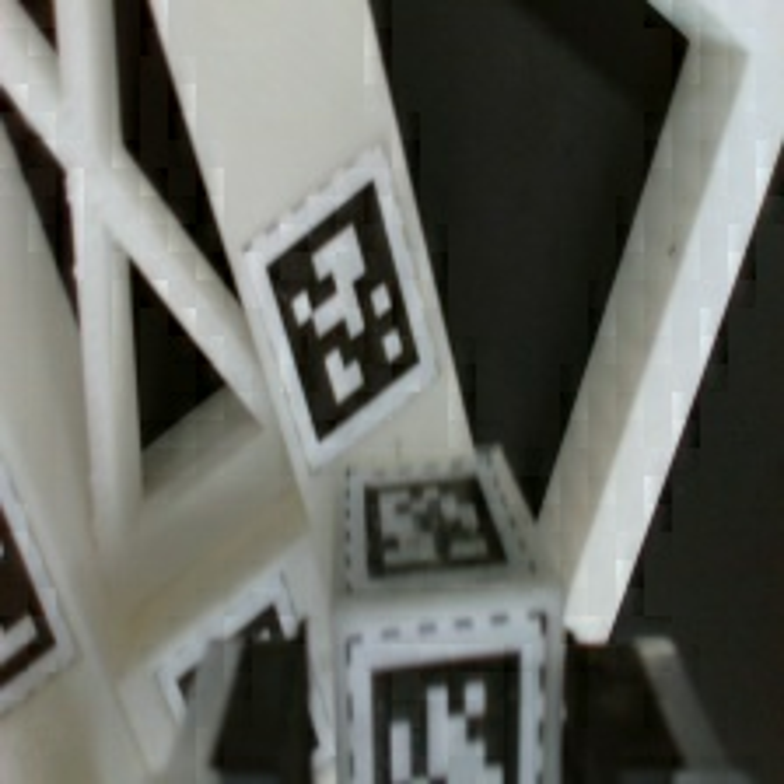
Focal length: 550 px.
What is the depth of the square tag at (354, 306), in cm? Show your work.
Real size ≈ 2.6 cm
Edges: (264, 328), (417, 291)
Size in the image = √((417 − 264)² + (328 − 291)²) = 157 px
Depth = focal length × real size / size in the image = 550 × 2.6 / 157 = 9.1 cm
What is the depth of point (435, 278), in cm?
19.8
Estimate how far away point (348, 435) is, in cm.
9.7
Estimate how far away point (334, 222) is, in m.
0.09
